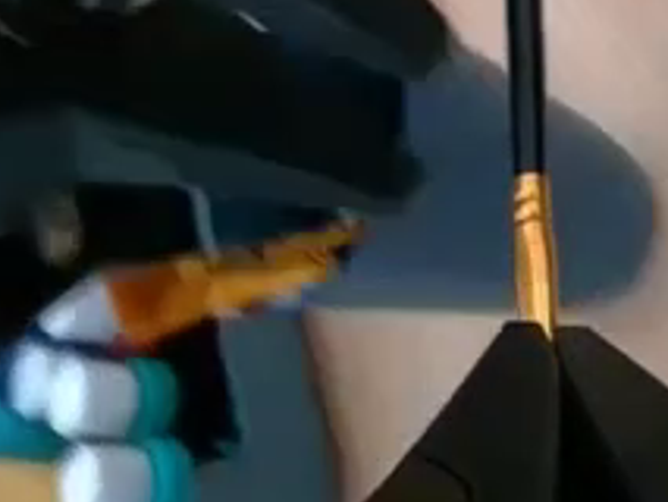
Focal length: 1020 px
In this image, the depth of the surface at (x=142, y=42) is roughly 7 in.
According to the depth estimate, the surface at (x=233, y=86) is 7 in from the camera.
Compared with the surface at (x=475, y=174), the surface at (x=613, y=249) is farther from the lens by 2 in.
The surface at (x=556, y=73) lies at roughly 14 in from the camera.
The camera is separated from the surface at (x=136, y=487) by 14 in.
